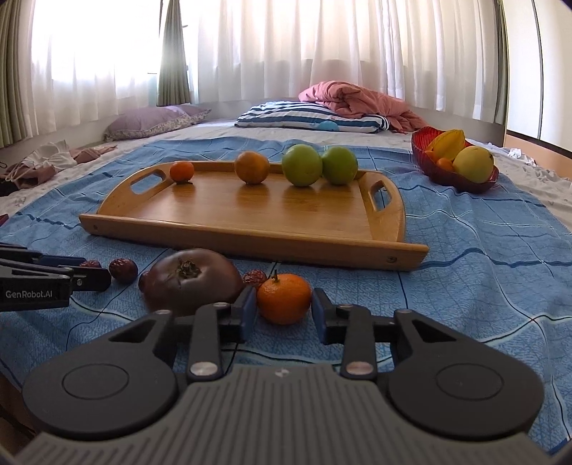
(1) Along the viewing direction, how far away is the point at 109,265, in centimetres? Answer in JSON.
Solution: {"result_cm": 18.8}
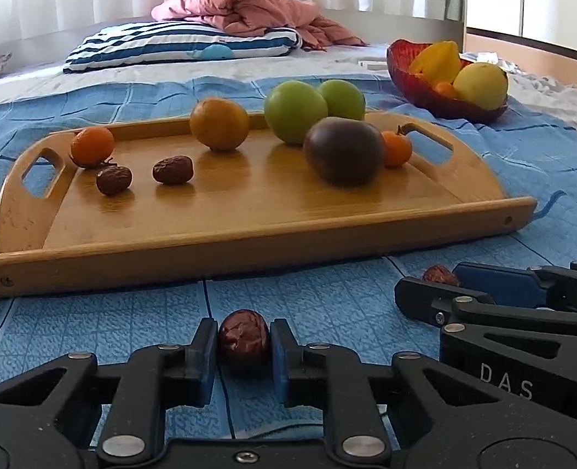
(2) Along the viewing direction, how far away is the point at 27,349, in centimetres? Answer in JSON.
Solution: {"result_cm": 15.5}
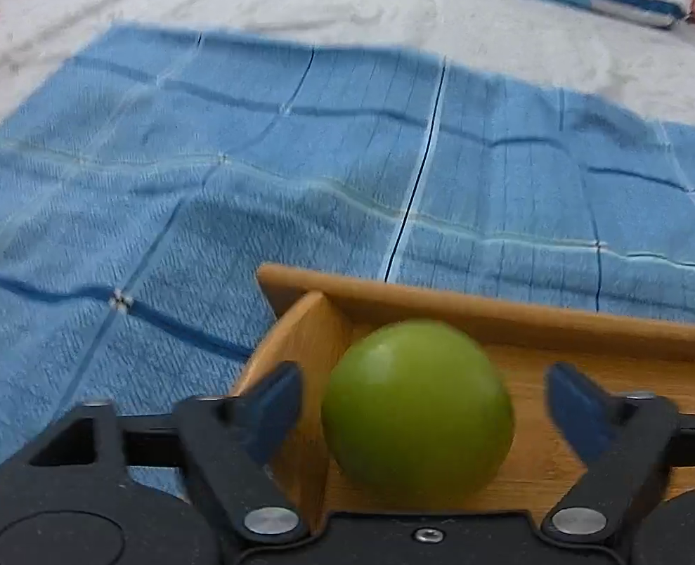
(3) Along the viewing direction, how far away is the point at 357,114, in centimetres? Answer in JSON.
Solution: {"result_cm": 35.0}
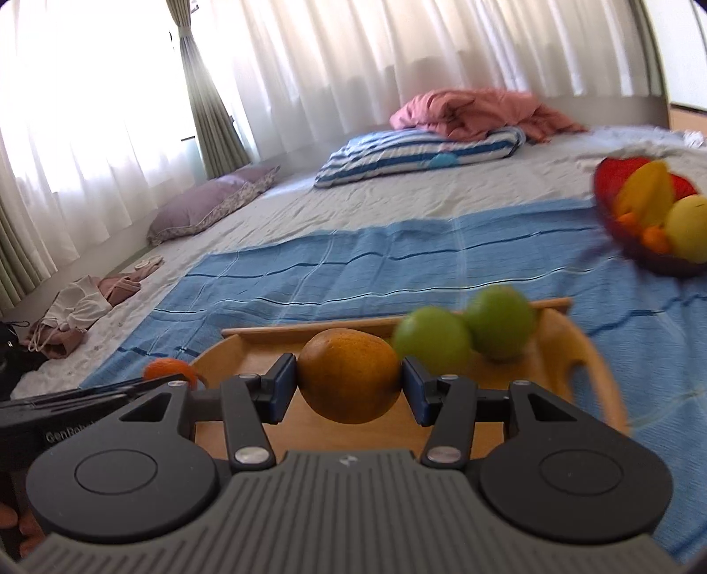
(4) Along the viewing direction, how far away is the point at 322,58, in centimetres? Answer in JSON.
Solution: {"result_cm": 131.7}
